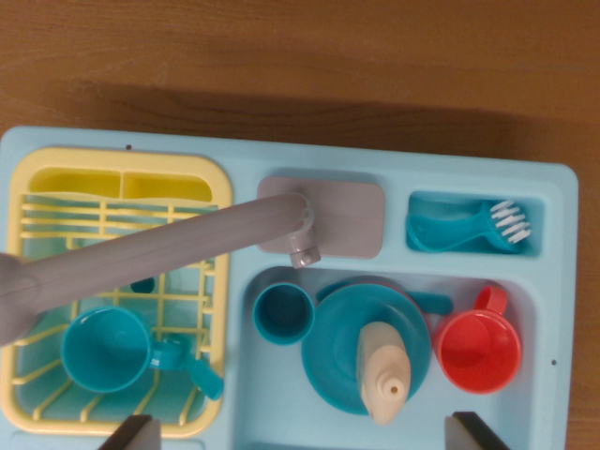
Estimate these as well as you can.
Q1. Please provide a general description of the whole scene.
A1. A light blue toy sink rests on a brown wooden surface and is viewed from above. It holds a yellow drying rack, a grey faucet, and toy kitchen items such as cups, a plate, a brush and a bottle. Most of these items are teal, while one mug is red and the bottle is cream-coloured.

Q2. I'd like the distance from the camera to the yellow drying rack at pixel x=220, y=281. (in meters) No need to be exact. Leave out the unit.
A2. 0.52

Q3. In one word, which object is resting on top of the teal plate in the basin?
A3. Bottle

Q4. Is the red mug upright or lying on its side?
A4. The red mug is upright.

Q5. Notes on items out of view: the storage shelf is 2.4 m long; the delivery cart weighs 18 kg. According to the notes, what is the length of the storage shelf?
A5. 2.4 m

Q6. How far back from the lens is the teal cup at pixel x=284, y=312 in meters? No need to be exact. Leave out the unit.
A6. 0.59

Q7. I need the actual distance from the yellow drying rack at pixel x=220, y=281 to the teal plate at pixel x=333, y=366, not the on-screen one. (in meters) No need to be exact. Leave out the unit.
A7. 0.16

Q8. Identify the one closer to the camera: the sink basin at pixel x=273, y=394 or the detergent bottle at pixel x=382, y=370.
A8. detergent bottle

